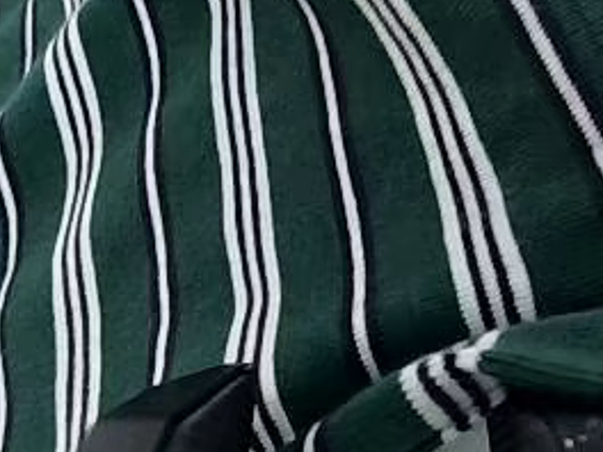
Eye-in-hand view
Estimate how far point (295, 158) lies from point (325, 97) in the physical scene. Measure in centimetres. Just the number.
1.2
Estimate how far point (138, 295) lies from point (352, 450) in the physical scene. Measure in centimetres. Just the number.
6.0
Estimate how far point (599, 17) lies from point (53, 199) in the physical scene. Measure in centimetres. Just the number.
11.1
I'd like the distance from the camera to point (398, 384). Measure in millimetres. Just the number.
84
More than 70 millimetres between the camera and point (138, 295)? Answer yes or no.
Yes.
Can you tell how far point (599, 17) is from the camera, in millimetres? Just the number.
107
